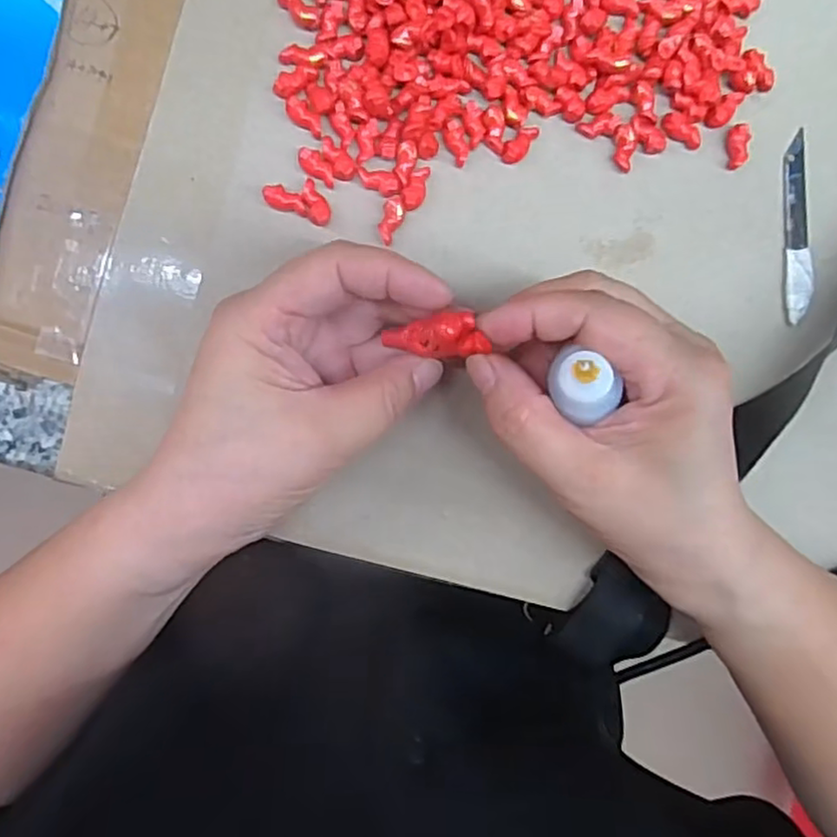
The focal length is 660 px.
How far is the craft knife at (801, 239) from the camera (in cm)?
28.1
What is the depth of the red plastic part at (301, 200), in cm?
26.1
